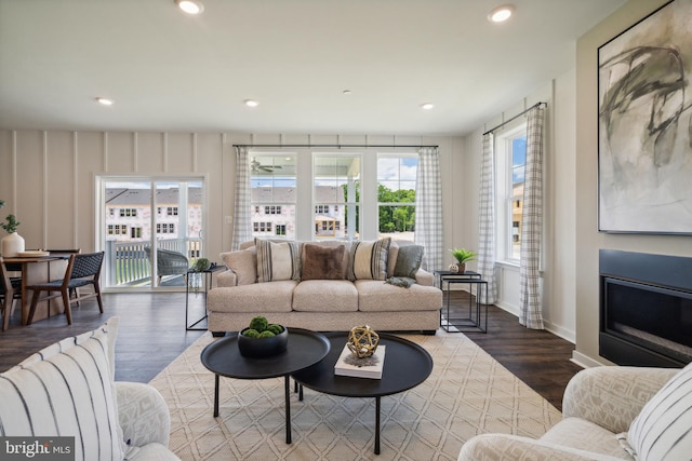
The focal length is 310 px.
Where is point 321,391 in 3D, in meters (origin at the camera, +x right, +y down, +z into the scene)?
(-0.12, 0.77, 1.50)

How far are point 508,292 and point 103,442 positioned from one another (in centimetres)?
429

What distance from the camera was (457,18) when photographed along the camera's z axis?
2230 mm

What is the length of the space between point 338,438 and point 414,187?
428cm

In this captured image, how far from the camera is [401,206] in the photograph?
530 cm

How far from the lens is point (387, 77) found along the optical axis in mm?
3105

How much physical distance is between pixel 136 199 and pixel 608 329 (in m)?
6.24

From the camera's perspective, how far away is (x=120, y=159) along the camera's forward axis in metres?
5.00

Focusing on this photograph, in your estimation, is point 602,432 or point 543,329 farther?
point 543,329

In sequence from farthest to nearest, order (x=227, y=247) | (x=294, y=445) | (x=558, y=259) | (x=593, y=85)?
(x=227, y=247)
(x=558, y=259)
(x=593, y=85)
(x=294, y=445)

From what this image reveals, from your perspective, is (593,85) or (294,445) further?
(593,85)

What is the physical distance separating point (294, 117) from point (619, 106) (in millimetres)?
3410

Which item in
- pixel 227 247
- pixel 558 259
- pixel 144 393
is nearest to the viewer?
pixel 144 393

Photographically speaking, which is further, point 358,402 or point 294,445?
point 358,402

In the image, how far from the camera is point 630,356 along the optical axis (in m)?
2.02

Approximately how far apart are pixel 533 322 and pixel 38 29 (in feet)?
16.6

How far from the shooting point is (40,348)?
2830 mm

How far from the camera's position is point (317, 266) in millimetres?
3527

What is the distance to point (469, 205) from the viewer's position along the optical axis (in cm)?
511

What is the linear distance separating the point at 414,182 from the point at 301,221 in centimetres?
203

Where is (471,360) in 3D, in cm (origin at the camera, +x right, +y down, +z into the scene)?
(104, 107, 257)

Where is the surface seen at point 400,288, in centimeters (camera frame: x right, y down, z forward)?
(54, 58, 309)

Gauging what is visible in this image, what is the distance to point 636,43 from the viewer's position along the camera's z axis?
1979 millimetres
